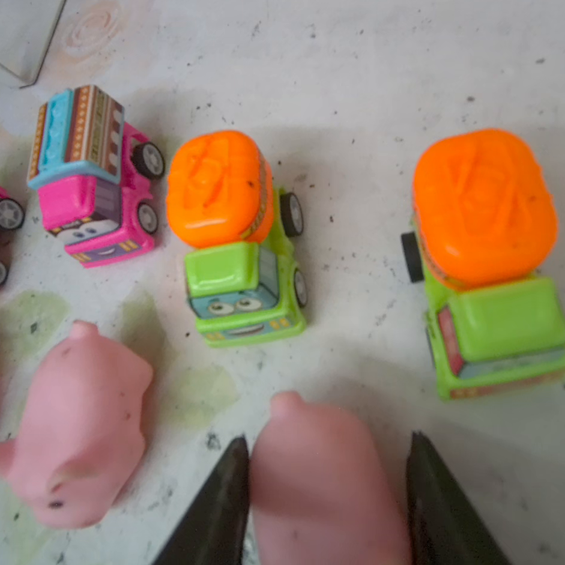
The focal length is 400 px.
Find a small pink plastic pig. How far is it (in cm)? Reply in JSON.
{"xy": [69, 462], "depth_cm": 10.1}
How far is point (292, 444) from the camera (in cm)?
8.4
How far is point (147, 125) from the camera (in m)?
0.167
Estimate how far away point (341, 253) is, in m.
0.122
